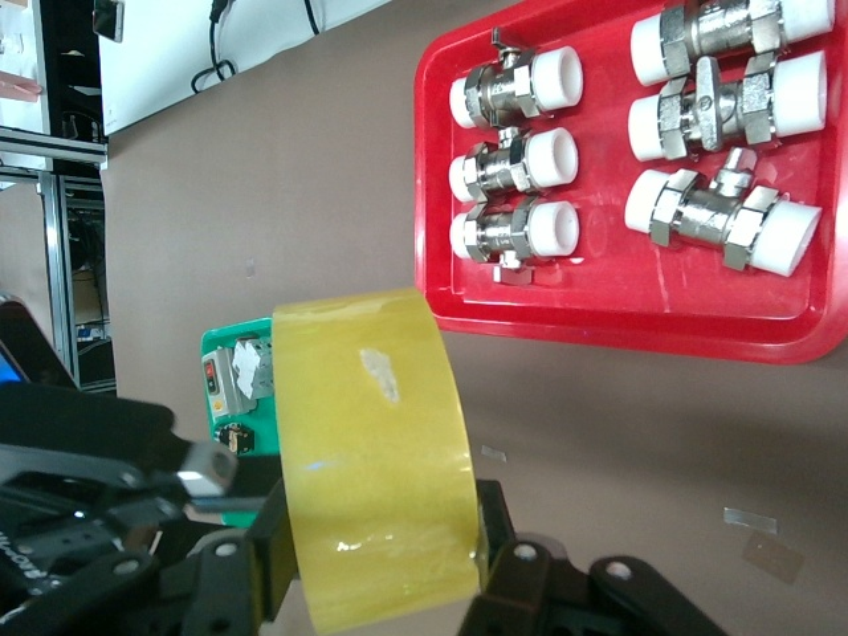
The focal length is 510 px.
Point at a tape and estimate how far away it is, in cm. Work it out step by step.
Position in the image: (378, 457)
Edges: (284, 473), (469, 445)
Apparent span = √((469 - 284)² + (473 - 445)²) = 187 px
Physical span ≈ 4.7 cm
Depth = focal length × physical span / apparent span = 510 × 4.7 / 187 = 12.8 cm
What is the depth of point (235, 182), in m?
0.777
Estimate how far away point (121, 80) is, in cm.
106.7
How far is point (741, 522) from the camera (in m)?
0.345
